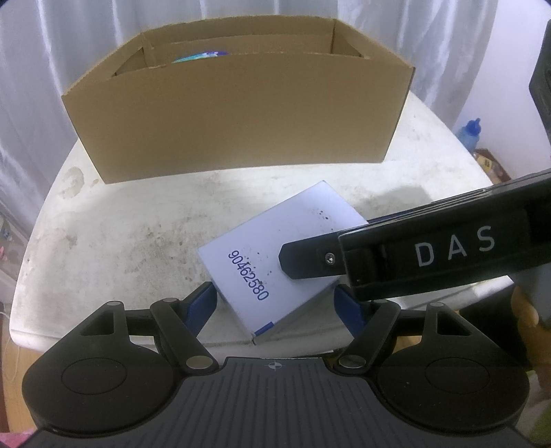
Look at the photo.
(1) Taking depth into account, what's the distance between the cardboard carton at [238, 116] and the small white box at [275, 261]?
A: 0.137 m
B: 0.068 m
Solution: A
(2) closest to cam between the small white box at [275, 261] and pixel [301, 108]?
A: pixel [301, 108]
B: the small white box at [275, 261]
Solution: B
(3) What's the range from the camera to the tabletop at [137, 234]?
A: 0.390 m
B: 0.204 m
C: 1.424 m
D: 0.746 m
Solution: B
